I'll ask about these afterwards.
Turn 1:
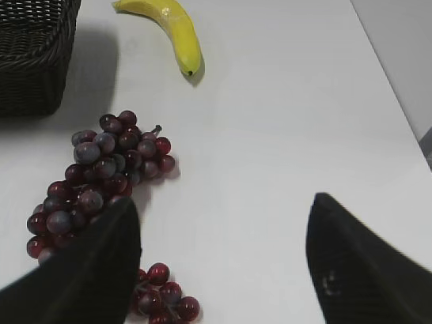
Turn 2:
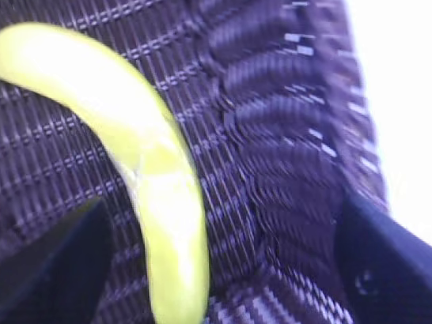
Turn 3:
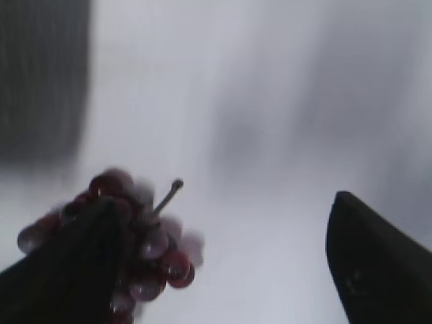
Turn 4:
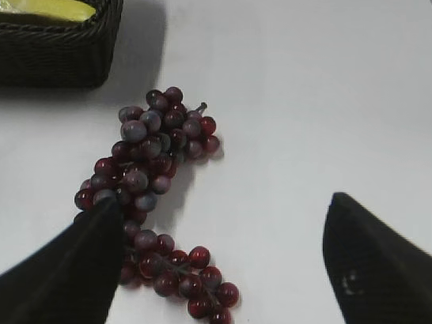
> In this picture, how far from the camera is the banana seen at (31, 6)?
The camera is separated from the banana seen at (31, 6) by 0.413 m.
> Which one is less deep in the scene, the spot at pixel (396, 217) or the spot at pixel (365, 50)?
Between the spot at pixel (396, 217) and the spot at pixel (365, 50), the one that comes first in depth is the spot at pixel (396, 217).
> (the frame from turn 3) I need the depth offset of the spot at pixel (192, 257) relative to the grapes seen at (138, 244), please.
The depth gap between the grapes seen at (138, 244) and the farther spot at pixel (192, 257) is 0.035 m.
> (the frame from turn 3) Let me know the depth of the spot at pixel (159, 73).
The distance from the camera to the spot at pixel (159, 73) is 0.199 m.
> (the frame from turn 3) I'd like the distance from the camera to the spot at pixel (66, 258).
The spot at pixel (66, 258) lies at roughly 0.087 m from the camera.
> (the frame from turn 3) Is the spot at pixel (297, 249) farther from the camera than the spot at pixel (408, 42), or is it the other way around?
Comparing how far the spot at pixel (297, 249) and the spot at pixel (408, 42) are from the camera, the farther is the spot at pixel (297, 249).
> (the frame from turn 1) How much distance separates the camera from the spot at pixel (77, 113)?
As far as I can tell, the spot at pixel (77, 113) is 0.433 m from the camera.
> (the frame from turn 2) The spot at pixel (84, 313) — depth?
The estimated depth of the spot at pixel (84, 313) from the camera is 0.103 m.
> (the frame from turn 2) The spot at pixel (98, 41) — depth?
The camera is separated from the spot at pixel (98, 41) by 0.211 m.
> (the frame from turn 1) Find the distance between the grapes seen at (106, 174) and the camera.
The distance from the camera to the grapes seen at (106, 174) is 0.319 m.
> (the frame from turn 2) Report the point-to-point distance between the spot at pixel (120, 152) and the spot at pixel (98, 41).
The Euclidean distance from the spot at pixel (120, 152) to the spot at pixel (98, 41) measures 0.065 m.
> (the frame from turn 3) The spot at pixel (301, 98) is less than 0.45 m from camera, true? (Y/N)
Y
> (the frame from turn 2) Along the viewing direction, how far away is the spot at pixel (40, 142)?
The scene depth at the spot at pixel (40, 142) is 0.217 m.
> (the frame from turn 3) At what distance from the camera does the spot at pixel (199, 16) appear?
The estimated depth of the spot at pixel (199, 16) from the camera is 0.185 m.
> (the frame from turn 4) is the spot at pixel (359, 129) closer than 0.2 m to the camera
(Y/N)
N
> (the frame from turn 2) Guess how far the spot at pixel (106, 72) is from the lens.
The spot at pixel (106, 72) has a depth from the camera of 0.188 m.
